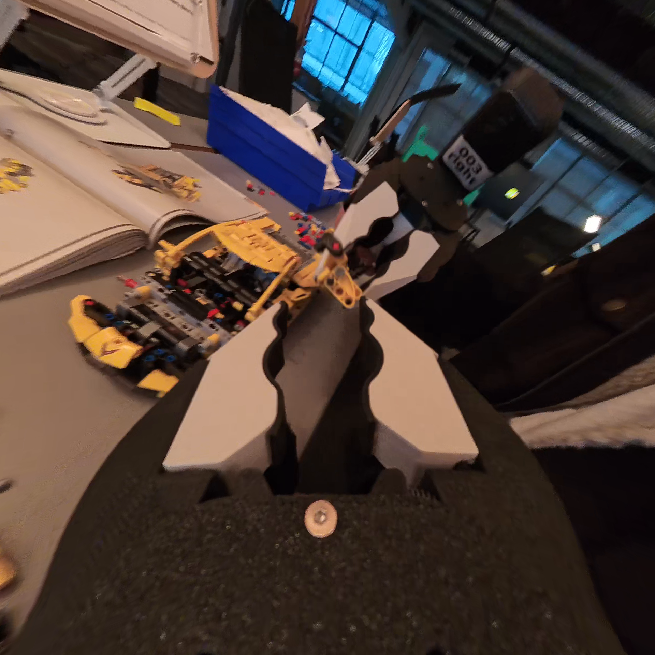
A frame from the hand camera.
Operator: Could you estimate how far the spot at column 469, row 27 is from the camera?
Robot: 440.6cm
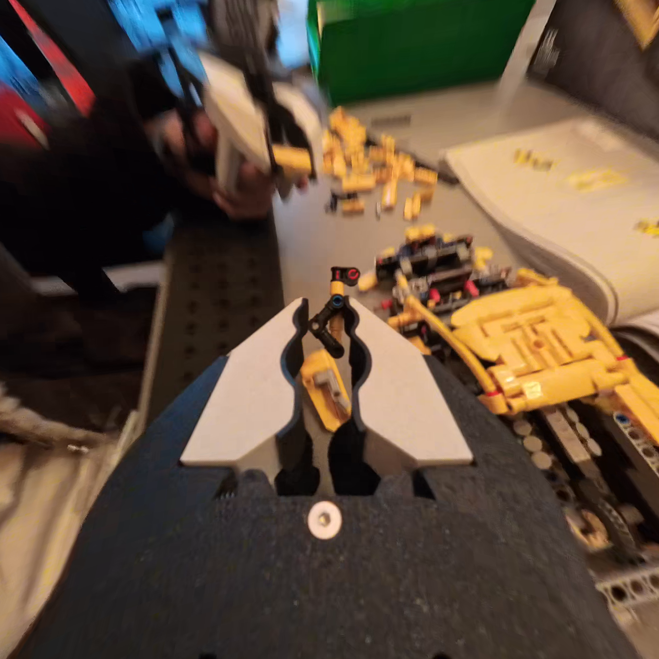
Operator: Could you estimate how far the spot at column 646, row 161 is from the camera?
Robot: 29.4cm
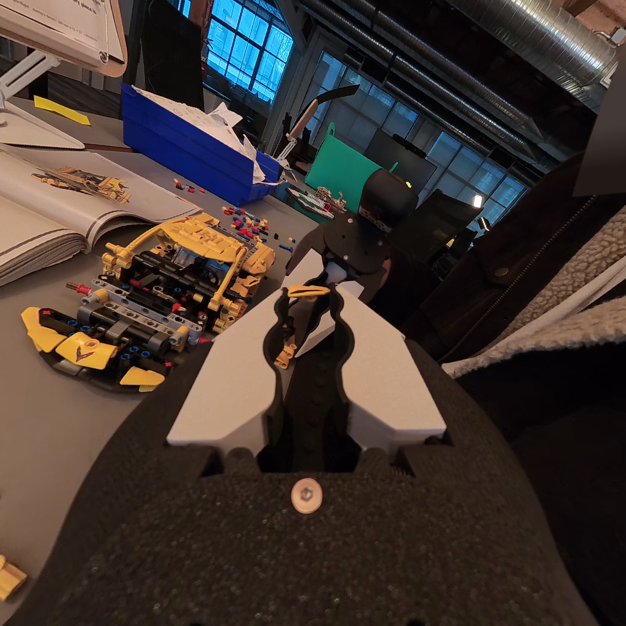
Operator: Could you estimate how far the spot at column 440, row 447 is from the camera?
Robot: 6.2cm
